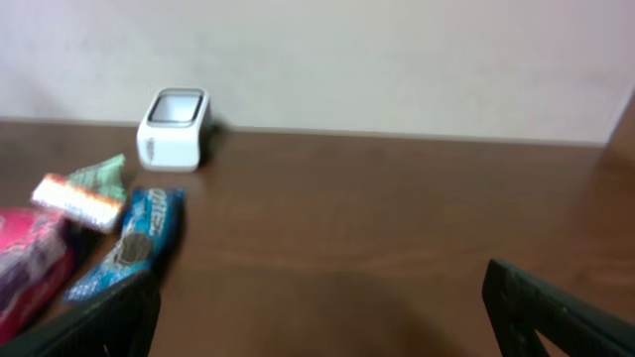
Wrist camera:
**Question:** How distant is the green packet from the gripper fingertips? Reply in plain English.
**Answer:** 15.5 inches.

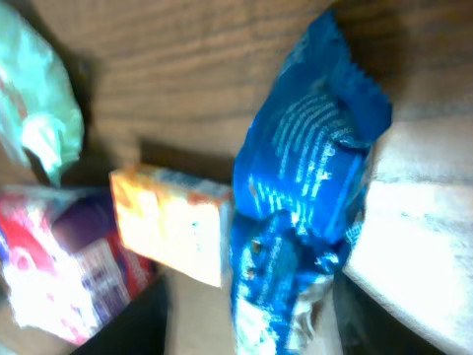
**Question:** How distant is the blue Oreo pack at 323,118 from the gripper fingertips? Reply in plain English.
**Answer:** 2.2 inches.

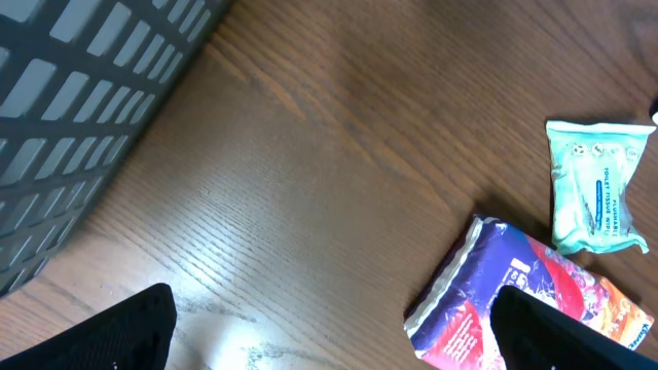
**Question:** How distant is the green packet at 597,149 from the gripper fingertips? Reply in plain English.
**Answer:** 12.9 inches.

